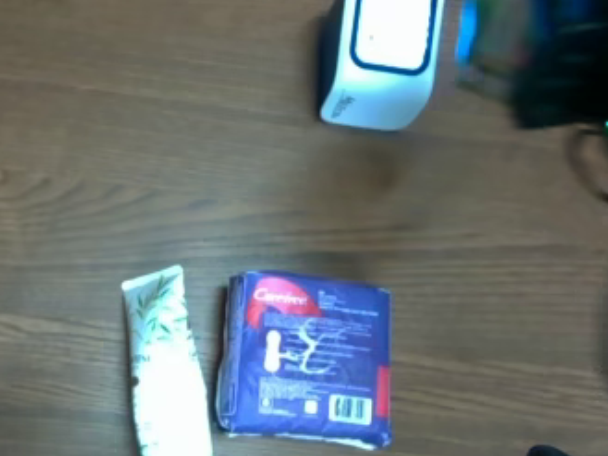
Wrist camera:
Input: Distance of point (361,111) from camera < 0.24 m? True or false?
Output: False.
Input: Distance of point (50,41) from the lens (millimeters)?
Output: 523 mm.
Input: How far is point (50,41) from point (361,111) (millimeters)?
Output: 290 mm.
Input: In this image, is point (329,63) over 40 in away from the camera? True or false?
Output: False.
